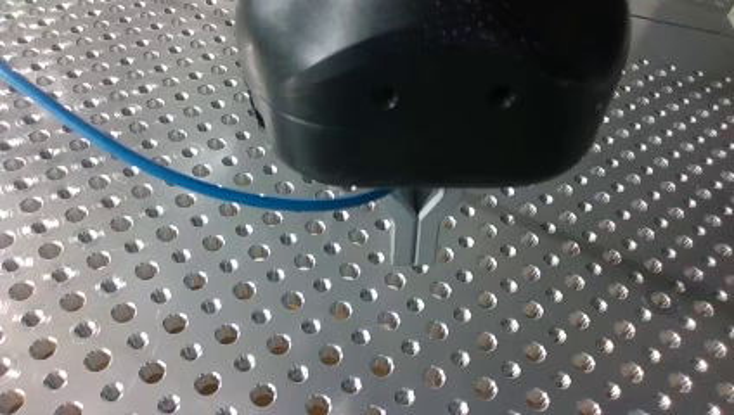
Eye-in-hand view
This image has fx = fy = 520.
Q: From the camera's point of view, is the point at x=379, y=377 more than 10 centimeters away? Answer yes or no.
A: yes
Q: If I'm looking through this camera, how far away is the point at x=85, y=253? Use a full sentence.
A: The camera is separated from the point at x=85, y=253 by 21.2 centimeters.
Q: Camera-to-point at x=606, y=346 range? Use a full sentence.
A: The range from the camera to the point at x=606, y=346 is 21.6 centimeters.
